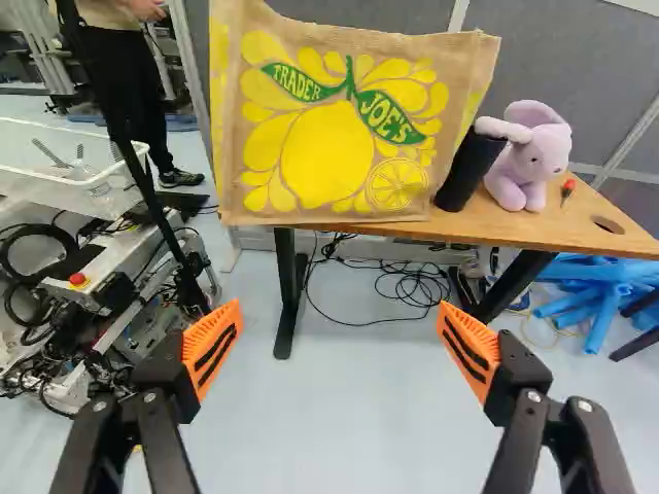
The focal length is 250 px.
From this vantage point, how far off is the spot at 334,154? ~18.0 inches
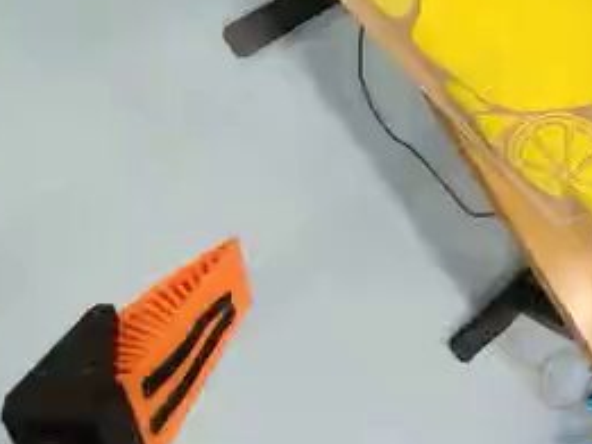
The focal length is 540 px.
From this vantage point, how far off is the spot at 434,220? ~48.8 inches
